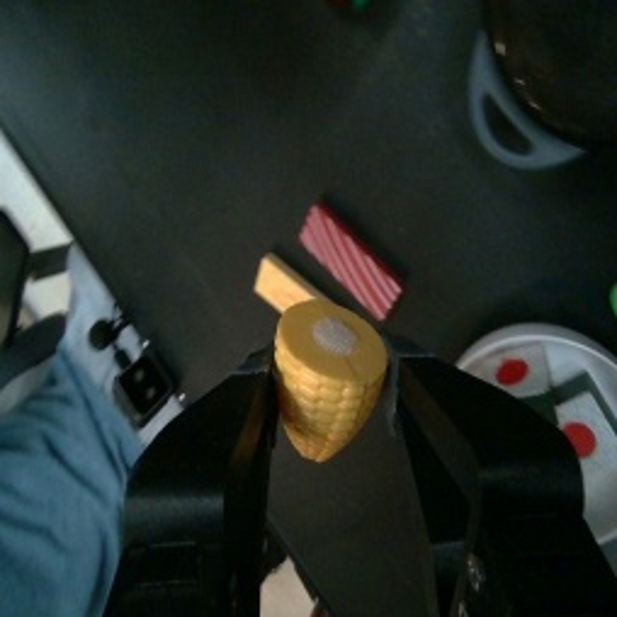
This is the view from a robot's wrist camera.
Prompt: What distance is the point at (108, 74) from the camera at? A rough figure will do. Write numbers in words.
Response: fifteen inches

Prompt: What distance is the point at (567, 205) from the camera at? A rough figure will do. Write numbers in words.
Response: nine inches

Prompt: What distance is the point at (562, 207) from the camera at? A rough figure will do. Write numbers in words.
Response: nine inches

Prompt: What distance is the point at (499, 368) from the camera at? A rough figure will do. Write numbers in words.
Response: ten inches

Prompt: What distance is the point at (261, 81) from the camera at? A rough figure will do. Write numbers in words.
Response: twelve inches

